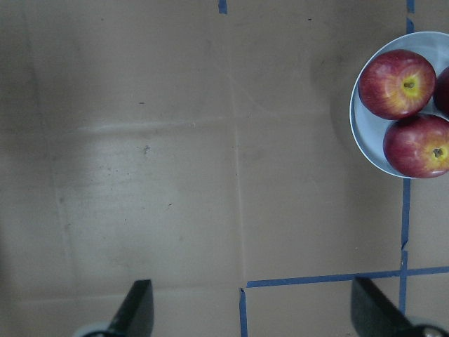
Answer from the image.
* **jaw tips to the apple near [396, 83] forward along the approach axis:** 21 cm
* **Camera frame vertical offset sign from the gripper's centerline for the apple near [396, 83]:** up
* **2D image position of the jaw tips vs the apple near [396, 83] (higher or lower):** lower
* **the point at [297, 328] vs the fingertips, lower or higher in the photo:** lower
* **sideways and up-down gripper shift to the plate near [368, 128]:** 17 cm right, then 8 cm up
